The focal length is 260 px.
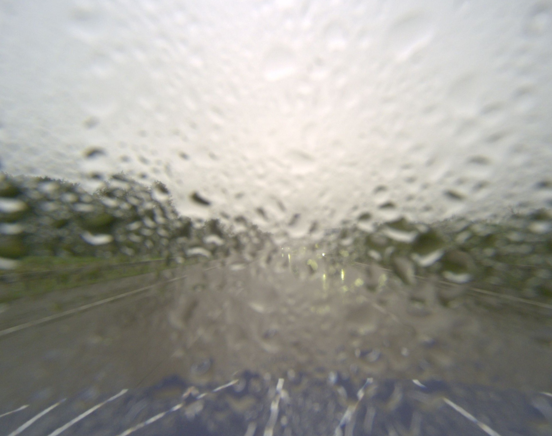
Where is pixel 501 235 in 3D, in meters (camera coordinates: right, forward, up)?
(9.47, 10.71, -0.78)

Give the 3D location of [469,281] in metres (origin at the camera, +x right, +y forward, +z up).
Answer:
(7.18, 9.29, -2.38)

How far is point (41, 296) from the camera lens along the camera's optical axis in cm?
950

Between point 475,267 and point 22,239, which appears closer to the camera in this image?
point 475,267

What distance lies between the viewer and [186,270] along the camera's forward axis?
19.1 metres

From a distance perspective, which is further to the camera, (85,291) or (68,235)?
(68,235)

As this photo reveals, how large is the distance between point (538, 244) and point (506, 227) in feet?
4.22

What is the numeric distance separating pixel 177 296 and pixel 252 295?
2.63 m

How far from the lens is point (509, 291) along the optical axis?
24.8 feet

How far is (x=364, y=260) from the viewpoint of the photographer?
2168 cm

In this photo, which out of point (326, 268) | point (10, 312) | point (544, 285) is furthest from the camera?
point (326, 268)

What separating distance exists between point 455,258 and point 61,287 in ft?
60.5

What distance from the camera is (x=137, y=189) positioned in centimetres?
5193

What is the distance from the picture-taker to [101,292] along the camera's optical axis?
10.2 m

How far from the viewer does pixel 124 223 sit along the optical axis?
51375 millimetres

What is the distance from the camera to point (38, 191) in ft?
192

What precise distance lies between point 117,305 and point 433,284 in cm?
1264

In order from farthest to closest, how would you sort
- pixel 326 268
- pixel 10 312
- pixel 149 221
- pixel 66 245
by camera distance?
pixel 66 245, pixel 149 221, pixel 326 268, pixel 10 312

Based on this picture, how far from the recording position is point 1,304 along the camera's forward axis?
8.23m

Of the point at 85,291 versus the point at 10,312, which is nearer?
the point at 10,312

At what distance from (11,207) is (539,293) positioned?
86.2m

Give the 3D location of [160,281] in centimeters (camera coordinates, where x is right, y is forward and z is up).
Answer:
(-583, 1307, -329)

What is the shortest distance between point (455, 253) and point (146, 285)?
15190mm
